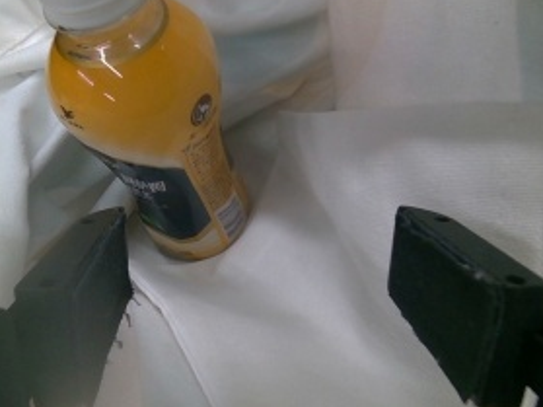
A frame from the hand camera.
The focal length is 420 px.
Operator: I want to know how far the bottle seen at (144, 111) is from the camera. No need to be exact. Answer in a sentence.
Robot: The distance from the camera to the bottle seen at (144, 111) comes out to 13 centimeters.
Operator: How far apart, point to point, are the bottle seen at (144, 111) and the point at (396, 170)? No need to be exact. Answer in a sentence.
Robot: distance from the bottle seen at (144, 111) to the point at (396, 170) is roughly 8 centimeters
Operator: What distance is the point at (51, 90) from the camera at? No need to be exact. Answer in a sentence.
Robot: In camera coordinates, the point at (51, 90) has a depth of 13 centimeters.
Operator: Give me the depth of the point at (183, 162). No need to be exact. Answer in a sentence.
Robot: From the lens, the point at (183, 162) is about 16 centimeters away.
Operator: please estimate depth for the point at (72, 49)
No need to be exact. Answer in a sentence.
Robot: Measured from the camera, the point at (72, 49) is 12 centimeters away.
